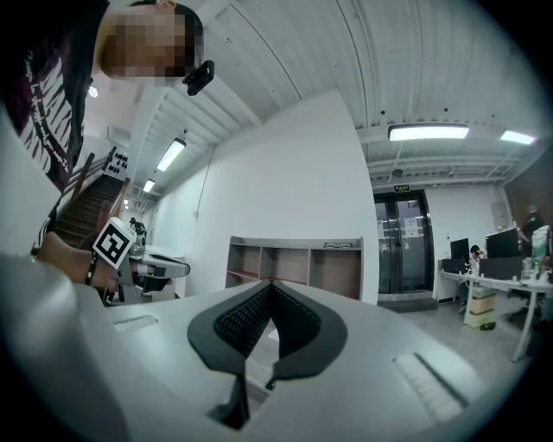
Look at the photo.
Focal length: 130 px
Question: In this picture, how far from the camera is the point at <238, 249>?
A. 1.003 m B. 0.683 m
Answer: A.

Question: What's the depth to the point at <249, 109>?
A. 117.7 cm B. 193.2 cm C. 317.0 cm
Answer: A.

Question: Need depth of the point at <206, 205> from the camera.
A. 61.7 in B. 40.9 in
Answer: A.

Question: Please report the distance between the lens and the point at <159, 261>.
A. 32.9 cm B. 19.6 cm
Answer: B.

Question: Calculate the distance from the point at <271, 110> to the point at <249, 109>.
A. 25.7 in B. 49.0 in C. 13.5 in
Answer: C.

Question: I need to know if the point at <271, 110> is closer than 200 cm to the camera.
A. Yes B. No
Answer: A.

